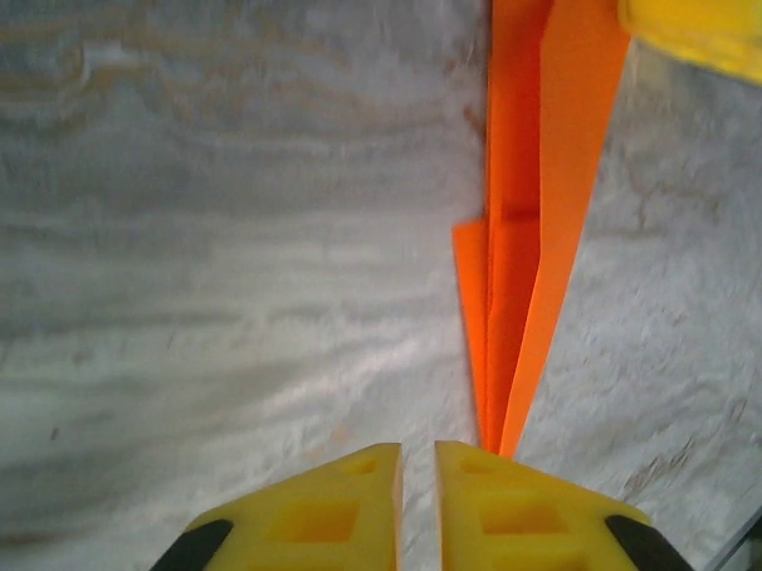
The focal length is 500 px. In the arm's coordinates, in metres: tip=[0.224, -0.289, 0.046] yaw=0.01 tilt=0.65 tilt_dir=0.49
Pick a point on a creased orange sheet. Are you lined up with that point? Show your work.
Creased orange sheet: pixel (560, 43)
Going straight down, the gripper lands at: (339, 409)
Offset right in the picture ≈ 0.068 m
Offset up in the picture ≈ 0.093 m
Picture right, in the arm's axes = (cos(yaw), sin(yaw)) = (cos(0.01), sin(0.01)) = (1.000, 0.010)
Picture up, in the arm's axes = (-sin(yaw), cos(yaw)) = (-0.010, 1.000)
Move = offset right * picture right + offset up * picture up = 0.068 * (1.000, 0.010) + 0.093 * (-0.010, 1.000) = (0.067, 0.094) m
Target = tip + move = (0.224, -0.289) + (0.067, 0.094) = (0.291, -0.195) m
Distance to move = sqrt(0.067^2 + 0.094^2) = 0.115 m
Lined up (within 0.02 m)? 0.115 >= 0.02, so no
